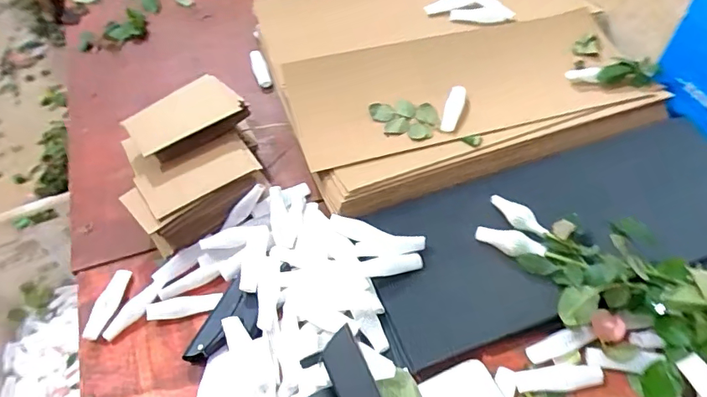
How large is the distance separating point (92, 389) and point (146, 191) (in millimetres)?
242

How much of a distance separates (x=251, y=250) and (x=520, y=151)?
1.333ft

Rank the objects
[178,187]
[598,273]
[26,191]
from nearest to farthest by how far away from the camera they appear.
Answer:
[598,273] → [178,187] → [26,191]

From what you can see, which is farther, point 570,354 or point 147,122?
point 147,122

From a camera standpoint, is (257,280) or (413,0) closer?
(257,280)

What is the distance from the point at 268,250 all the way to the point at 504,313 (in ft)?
0.994

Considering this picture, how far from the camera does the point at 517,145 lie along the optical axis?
28.40 inches

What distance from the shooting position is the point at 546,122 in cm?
74.0

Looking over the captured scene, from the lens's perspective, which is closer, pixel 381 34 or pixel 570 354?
pixel 570 354

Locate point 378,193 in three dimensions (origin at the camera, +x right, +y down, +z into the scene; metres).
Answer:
(0.033, -0.006, 0.666)

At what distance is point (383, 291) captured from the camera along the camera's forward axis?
608mm

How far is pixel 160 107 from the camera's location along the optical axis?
71.2 centimetres

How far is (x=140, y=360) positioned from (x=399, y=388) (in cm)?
31.1

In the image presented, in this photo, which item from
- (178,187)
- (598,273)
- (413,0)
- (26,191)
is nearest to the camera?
(598,273)

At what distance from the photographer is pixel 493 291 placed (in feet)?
2.039

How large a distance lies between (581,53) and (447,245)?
0.459 m

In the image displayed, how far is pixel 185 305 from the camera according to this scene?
620 mm

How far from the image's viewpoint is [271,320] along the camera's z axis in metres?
0.577

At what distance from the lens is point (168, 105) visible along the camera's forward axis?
712mm

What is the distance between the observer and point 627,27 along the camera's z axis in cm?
90.9

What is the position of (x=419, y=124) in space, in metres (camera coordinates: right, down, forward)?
(0.100, -0.113, 0.756)

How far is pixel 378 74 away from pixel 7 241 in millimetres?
1256

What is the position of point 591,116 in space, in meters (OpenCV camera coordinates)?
(0.365, -0.126, 0.757)
